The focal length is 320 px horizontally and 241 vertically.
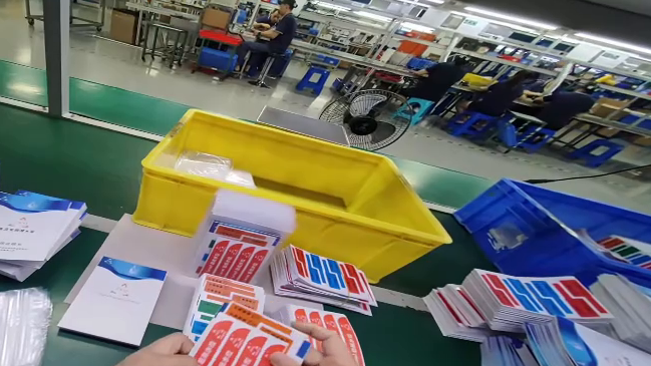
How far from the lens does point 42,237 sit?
0.286 meters

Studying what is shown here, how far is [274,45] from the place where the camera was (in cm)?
459.8

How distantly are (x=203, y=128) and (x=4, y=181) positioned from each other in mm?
529

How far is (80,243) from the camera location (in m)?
0.389

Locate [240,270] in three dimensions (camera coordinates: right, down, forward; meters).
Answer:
(-0.112, 0.165, 0.439)

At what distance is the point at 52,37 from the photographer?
21.55 inches

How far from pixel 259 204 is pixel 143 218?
21.5 cm

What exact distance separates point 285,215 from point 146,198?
21.9cm

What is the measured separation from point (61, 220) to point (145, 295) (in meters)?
0.173

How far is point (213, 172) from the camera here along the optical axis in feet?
2.224

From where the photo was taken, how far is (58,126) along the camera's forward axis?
2.184ft

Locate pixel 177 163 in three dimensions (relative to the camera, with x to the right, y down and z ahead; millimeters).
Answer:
(-316, -65, 666)

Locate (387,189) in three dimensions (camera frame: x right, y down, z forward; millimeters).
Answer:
(109, 20, 737)

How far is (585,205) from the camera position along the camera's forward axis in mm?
1215

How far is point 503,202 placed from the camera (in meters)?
1.022

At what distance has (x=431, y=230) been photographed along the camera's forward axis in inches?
22.68
